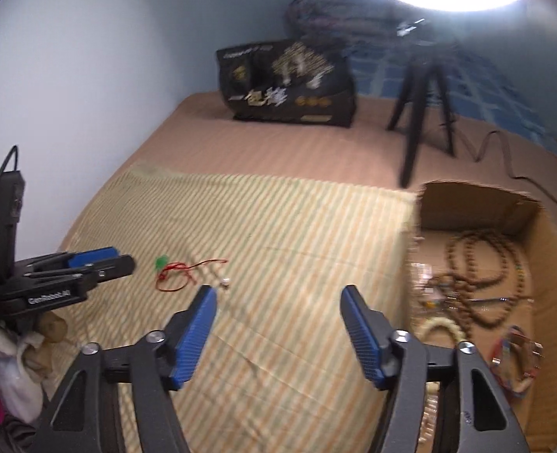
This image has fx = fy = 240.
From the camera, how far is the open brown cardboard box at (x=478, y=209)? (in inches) about 6.8 in
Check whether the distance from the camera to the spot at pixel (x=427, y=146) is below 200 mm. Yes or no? no
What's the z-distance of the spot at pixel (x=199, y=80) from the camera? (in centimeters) about 56.9 cm
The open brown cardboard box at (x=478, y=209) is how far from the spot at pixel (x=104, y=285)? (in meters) about 0.452 m
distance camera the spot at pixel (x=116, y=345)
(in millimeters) about 207 mm
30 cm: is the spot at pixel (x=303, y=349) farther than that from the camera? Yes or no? no
